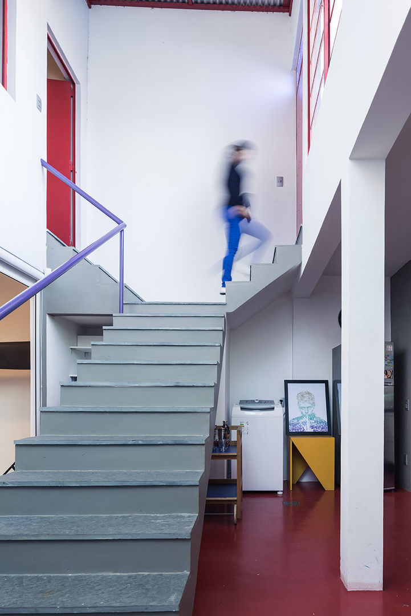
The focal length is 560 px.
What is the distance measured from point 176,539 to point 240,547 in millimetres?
1747

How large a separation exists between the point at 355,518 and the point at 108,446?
4.55ft

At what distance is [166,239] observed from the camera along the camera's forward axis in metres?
6.82

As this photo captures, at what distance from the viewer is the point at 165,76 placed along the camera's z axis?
697cm

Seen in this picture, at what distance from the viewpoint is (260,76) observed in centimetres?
702

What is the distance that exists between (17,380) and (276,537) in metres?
3.11

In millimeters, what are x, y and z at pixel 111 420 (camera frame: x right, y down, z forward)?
(-551, 659, 3252)

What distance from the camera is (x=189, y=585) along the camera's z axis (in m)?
2.35

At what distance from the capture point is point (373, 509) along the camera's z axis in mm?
2982

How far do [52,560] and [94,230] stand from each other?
16.1ft

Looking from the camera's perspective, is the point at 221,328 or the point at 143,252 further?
the point at 143,252

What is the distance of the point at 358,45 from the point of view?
2764mm

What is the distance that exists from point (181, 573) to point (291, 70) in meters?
6.33

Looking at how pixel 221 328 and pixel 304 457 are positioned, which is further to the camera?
pixel 304 457

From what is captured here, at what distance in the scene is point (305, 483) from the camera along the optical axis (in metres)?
6.30

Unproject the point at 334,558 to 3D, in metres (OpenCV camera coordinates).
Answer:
(0.85, 1.64, 3.65)

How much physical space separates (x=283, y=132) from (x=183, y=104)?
4.24 feet

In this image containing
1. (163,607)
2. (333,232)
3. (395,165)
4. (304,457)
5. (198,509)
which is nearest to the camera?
(163,607)

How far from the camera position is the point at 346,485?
3041mm

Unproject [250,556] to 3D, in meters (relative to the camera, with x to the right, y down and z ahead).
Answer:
(0.30, 1.66, 3.72)

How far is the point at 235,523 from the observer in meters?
4.56

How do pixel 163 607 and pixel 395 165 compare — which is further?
pixel 395 165

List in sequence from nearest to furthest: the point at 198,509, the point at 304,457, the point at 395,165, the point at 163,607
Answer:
the point at 163,607
the point at 198,509
the point at 395,165
the point at 304,457
